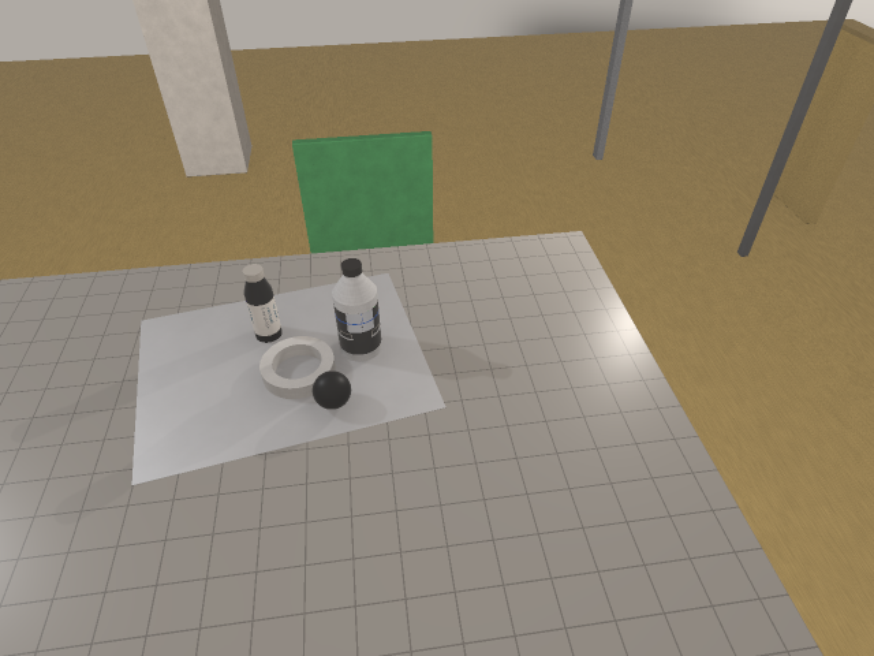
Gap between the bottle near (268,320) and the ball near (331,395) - 15.0 centimeters
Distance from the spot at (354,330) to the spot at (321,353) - 7.1 centimeters
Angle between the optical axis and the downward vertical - 48°
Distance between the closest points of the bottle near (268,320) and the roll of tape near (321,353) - 3.2 centimeters
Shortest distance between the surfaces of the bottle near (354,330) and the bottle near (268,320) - 10.6 centimeters
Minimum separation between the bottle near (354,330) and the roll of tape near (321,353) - 1.8 centimeters
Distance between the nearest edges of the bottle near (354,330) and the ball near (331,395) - 6.2 centimeters
